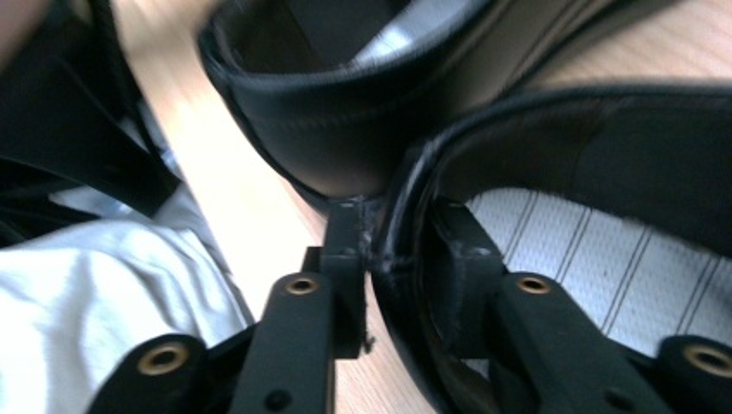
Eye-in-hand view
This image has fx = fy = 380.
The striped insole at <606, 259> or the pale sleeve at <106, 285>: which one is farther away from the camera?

the pale sleeve

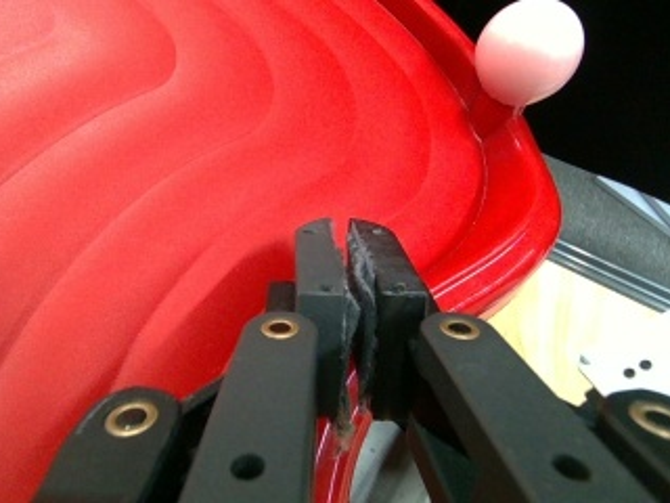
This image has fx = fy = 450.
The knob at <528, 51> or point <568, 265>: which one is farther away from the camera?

point <568, 265>

